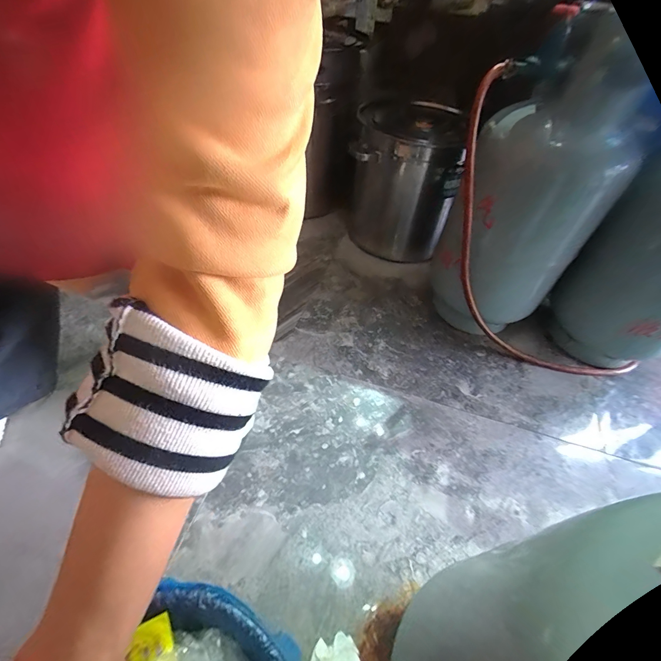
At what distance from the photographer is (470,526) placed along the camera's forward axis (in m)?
0.644

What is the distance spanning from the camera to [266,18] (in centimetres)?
12.7

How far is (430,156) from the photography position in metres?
1.007

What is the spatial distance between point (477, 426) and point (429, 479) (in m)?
0.186

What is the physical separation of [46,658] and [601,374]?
1118mm

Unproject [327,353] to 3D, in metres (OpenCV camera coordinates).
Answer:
(-0.007, 0.063, 0.909)

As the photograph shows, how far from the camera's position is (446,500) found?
2.208ft

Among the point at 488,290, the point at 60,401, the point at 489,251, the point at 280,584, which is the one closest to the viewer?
the point at 280,584

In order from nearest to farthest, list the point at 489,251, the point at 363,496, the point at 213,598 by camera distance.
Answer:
the point at 213,598 → the point at 363,496 → the point at 489,251

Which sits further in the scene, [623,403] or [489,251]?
[489,251]

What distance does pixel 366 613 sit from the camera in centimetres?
54.2

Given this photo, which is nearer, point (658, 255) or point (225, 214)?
point (225, 214)

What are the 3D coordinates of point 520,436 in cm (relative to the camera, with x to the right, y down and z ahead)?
(43.6, 24.3, 77.1)

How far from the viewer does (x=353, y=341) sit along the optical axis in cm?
94.2

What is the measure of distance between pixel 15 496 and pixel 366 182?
128.1cm

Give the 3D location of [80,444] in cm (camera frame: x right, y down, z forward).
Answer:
(-12.4, 5.7, 16.6)

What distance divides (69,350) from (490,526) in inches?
40.86

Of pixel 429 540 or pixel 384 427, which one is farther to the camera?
pixel 384 427

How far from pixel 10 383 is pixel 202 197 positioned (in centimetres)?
73.8

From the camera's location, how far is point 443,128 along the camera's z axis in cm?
106.9

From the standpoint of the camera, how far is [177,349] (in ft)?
0.528

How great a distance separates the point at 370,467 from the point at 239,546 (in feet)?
0.939

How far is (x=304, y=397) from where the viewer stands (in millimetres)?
810
